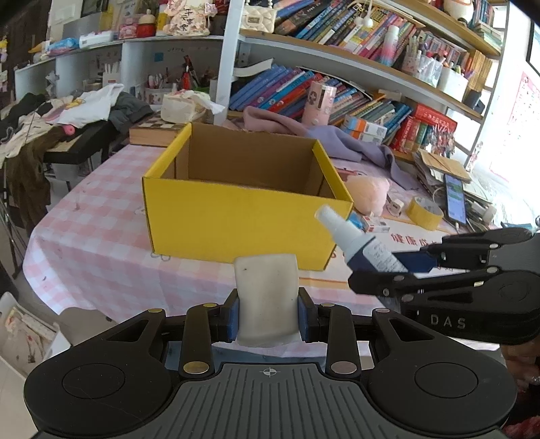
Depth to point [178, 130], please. ~56 centimetres.
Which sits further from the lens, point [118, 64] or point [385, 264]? Point [118, 64].
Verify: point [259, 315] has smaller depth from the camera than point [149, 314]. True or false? False.
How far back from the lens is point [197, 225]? ~29 centimetres.
